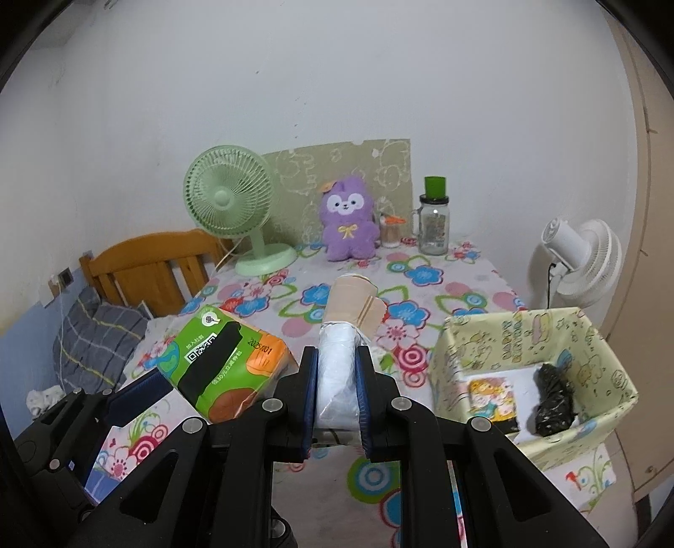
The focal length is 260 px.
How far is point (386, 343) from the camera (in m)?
0.367
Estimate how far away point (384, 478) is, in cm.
19.8
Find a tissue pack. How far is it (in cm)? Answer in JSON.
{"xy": [236, 380], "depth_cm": 11.4}
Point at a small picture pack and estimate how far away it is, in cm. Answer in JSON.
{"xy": [493, 398], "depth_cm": 21.6}
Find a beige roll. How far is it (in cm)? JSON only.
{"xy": [352, 304], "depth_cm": 13.1}
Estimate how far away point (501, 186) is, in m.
0.609
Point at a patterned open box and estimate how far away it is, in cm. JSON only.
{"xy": [527, 337], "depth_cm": 23.6}
